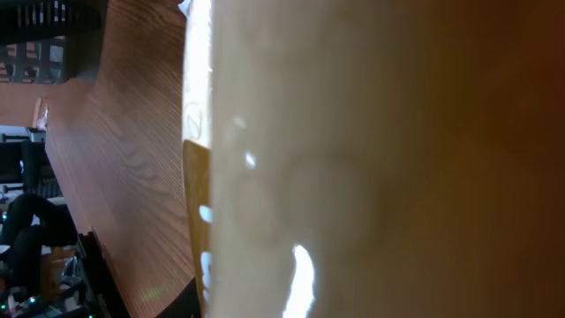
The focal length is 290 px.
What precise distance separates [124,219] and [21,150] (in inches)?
141.51

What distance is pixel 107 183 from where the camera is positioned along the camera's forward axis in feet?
1.34

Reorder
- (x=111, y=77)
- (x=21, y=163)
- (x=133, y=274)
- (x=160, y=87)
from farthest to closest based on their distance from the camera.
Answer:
(x=21, y=163) → (x=111, y=77) → (x=133, y=274) → (x=160, y=87)

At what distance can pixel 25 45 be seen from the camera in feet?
1.14

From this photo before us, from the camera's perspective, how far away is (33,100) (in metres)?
0.69

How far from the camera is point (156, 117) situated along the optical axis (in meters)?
0.30

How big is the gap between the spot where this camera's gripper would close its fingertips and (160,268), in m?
0.26

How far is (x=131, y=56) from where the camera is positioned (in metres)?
0.34

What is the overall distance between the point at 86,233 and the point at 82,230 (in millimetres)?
25

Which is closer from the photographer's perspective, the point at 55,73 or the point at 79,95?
the point at 55,73

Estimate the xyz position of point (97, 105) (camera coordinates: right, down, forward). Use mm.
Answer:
(-276, -79, 430)

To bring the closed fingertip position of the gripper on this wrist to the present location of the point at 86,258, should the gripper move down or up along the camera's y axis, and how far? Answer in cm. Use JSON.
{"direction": "down", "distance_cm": 11.5}

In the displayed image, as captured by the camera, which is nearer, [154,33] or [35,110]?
[154,33]

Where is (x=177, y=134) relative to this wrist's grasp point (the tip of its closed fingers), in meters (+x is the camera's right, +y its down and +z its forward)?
(-0.096, -0.057, 0.175)

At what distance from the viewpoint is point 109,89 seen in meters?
0.40

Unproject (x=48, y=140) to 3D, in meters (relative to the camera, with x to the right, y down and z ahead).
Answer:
(-0.562, -0.043, 0.687)

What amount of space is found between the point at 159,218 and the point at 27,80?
284mm

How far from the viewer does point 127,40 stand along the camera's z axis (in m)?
0.35

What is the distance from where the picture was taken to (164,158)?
29.0cm

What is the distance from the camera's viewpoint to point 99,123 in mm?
426

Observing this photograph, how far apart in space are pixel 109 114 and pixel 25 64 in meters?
0.11

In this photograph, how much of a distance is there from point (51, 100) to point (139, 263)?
54.3 cm

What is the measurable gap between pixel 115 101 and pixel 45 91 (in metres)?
0.48

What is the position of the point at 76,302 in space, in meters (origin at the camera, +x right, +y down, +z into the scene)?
(-0.283, 0.201, 0.393)

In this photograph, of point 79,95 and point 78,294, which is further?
point 79,95

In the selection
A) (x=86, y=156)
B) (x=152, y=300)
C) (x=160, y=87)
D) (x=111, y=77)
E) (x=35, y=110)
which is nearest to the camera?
(x=160, y=87)
